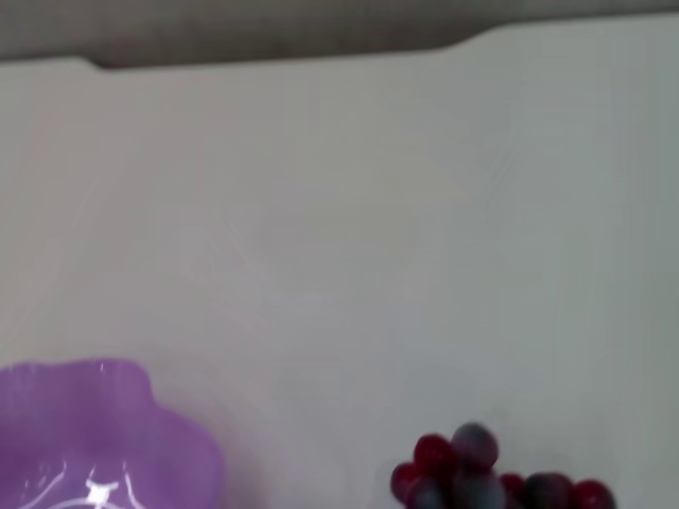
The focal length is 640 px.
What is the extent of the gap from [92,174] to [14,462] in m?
0.247

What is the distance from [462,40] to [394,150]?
0.121m

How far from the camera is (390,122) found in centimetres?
47.8

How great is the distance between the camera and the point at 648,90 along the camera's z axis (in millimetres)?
433

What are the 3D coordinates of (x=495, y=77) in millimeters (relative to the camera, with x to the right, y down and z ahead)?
(109, -131, 474)

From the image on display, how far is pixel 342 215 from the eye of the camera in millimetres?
438

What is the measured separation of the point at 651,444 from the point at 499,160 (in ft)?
0.673

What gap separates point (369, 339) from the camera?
0.373 metres

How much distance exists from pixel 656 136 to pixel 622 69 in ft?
0.207

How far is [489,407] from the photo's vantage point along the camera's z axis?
0.330 meters

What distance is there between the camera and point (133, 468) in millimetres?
354

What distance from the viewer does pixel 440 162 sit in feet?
1.460

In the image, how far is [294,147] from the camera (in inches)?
19.22

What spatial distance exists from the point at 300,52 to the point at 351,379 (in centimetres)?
32.5

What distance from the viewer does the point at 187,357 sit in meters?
0.394

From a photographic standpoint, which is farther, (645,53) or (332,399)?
(645,53)

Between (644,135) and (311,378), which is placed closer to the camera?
(311,378)

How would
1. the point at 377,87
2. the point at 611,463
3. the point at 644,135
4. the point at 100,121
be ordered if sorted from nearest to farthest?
the point at 611,463 < the point at 644,135 < the point at 377,87 < the point at 100,121

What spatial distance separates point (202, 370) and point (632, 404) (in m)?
0.236

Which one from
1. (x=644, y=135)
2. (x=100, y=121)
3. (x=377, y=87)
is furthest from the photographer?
(x=100, y=121)

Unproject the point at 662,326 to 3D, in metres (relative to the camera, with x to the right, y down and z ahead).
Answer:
(0.163, 0.036, 0.336)

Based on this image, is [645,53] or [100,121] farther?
[100,121]

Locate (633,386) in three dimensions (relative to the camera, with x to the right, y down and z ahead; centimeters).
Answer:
(14.2, 6.4, 32.0)
